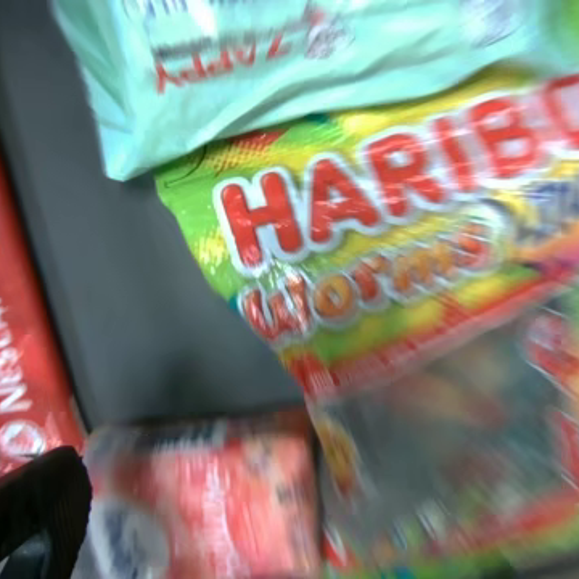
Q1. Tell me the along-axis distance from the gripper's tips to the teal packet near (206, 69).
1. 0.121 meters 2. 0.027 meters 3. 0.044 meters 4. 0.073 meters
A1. 4.

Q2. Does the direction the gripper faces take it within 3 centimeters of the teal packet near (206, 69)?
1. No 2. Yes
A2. 1.

